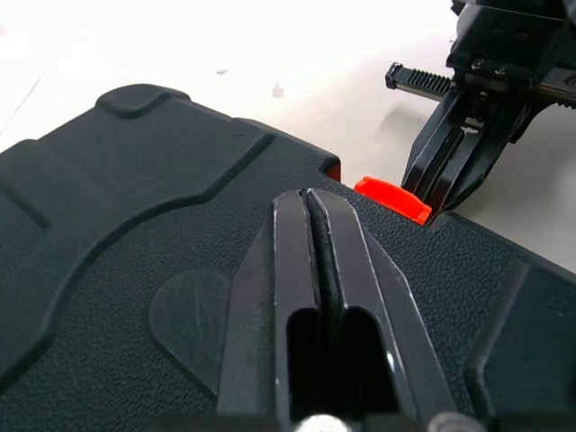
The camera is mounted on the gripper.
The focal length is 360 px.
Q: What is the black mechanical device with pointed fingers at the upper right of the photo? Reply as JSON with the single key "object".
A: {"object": "robot gripper"}
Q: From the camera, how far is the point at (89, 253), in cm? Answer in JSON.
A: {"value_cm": 11.0}
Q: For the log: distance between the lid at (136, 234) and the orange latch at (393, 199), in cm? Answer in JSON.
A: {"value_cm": 9.4}
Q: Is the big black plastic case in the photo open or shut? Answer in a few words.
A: It is shut.
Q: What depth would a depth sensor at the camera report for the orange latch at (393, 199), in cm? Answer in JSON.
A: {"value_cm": 13.8}
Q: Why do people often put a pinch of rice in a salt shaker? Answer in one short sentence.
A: The rice absorbs moisture and helps stop the salt from clumping.
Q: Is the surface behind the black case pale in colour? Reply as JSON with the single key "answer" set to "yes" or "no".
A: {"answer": "yes"}
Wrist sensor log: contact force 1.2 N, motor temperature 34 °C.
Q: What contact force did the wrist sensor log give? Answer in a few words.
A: 1.2 N
